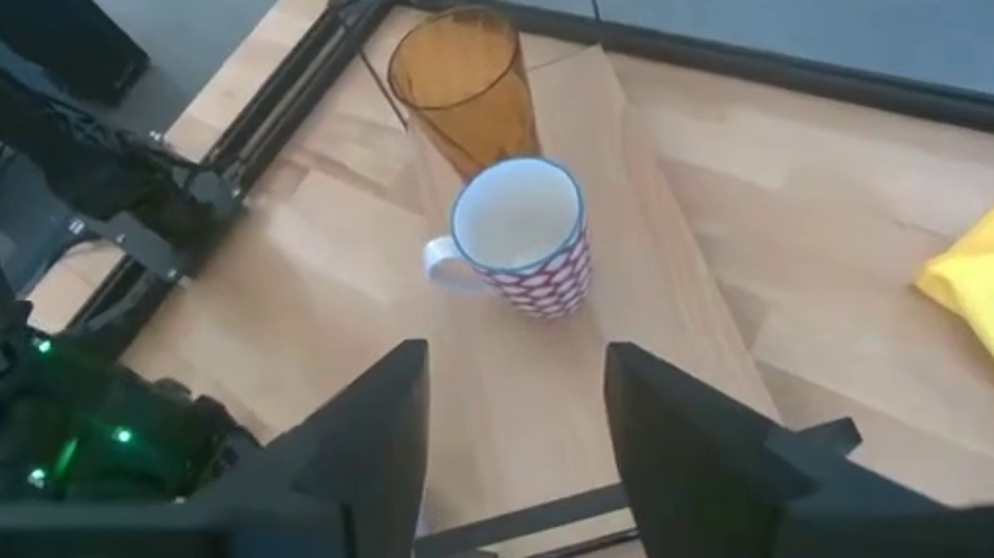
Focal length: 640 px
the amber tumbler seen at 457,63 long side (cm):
10.8
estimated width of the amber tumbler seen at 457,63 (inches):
3.0
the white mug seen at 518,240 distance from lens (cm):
40.5
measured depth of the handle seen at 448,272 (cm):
42.1
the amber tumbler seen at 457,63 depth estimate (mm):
441
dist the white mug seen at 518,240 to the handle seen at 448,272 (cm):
5.2
